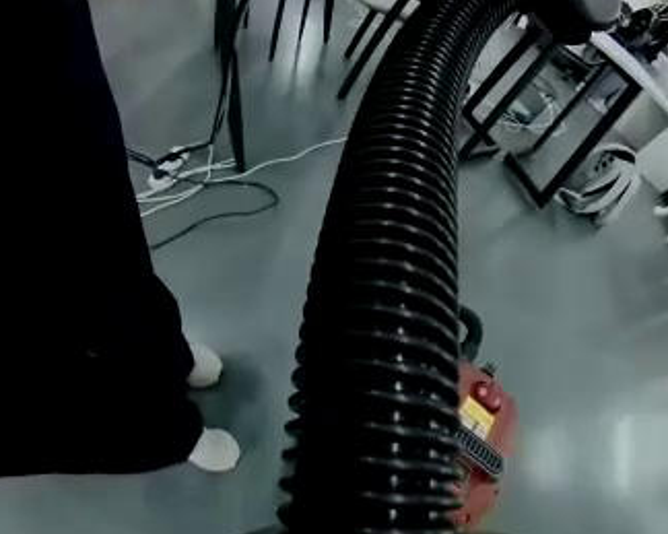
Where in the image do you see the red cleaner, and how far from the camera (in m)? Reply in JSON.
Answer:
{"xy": [479, 442], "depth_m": 0.341}

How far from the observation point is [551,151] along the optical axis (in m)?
1.723

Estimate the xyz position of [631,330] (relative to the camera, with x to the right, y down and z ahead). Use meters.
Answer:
(1.538, 0.218, 1.195)

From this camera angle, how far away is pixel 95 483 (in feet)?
1.869

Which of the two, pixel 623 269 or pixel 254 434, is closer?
pixel 254 434

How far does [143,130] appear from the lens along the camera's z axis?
1.156 meters

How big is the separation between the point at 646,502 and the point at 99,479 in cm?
212.7

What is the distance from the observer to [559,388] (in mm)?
935

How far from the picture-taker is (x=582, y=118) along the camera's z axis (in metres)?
2.219

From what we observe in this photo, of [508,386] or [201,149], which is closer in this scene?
[508,386]

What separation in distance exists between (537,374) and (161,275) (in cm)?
128.9

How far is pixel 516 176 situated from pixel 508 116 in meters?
0.591

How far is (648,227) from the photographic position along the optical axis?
1.765 metres

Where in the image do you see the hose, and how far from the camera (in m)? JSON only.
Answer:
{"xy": [372, 427], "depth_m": 0.071}

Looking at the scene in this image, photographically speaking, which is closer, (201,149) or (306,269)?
(306,269)

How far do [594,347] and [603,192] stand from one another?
827mm

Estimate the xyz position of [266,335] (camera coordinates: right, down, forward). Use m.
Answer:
(-0.187, 0.181, 0.846)

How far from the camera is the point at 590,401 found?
935 millimetres

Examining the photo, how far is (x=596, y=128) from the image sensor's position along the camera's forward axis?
3.424ft
